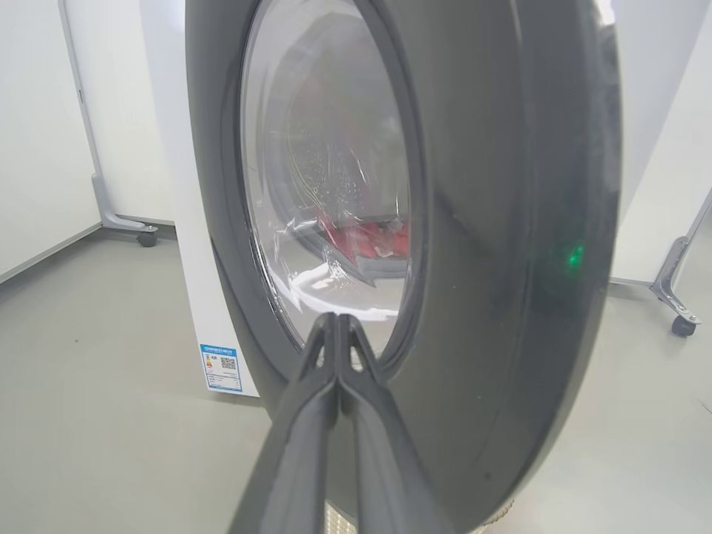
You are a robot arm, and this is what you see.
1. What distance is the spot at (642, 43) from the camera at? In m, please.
Roughly 0.368 m.
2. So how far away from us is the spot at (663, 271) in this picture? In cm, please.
107.8 cm from the camera.
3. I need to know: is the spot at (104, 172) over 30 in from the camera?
Yes
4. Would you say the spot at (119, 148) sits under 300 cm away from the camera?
Yes
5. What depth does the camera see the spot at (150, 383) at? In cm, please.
Estimated at 67.0 cm.
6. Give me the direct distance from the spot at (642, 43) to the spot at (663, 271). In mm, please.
Roughly 963 mm.
